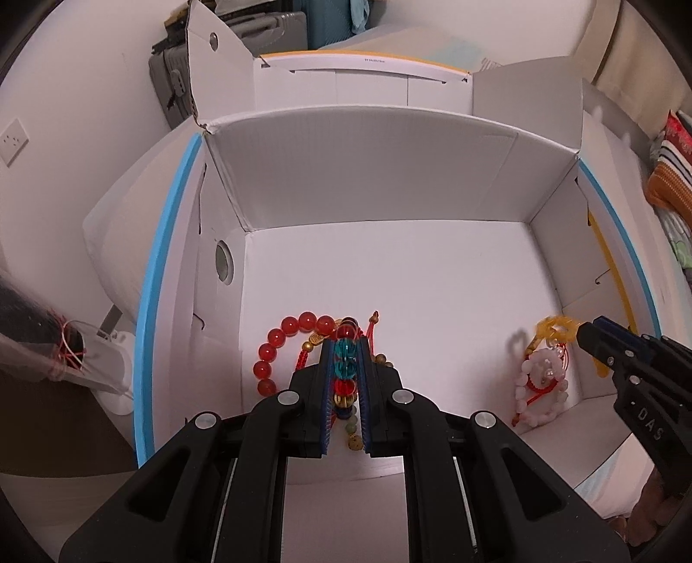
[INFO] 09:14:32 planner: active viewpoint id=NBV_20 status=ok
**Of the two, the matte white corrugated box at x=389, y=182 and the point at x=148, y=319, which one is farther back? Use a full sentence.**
Between the matte white corrugated box at x=389, y=182 and the point at x=148, y=319, the more distant from the lens is the matte white corrugated box at x=389, y=182.

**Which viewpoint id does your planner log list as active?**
The log lists NBV_20 as the active viewpoint id.

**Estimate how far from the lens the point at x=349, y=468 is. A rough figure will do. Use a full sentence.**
The point at x=349, y=468 is at a depth of 16 cm.

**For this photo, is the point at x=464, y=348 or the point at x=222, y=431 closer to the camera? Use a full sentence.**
The nearer to the camera, of the point at x=464, y=348 and the point at x=222, y=431, is the point at x=222, y=431.

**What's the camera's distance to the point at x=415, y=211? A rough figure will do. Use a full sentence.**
The depth of the point at x=415, y=211 is 24 cm.

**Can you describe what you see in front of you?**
I'm looking down into an open white cardboard box that holds some beaded bracelets. My dark gripper fingers are over one cluster of beads, and another bunch lies towards the right side of the box. Around the box I can see a pale wall, a suitcase and some folded fabric.

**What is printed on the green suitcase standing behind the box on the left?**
The suitcase behind the box on the left is grey, not green, and I can't make out any print on it.

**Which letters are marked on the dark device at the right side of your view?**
The dark device on the right is marked with the letters "DAS".

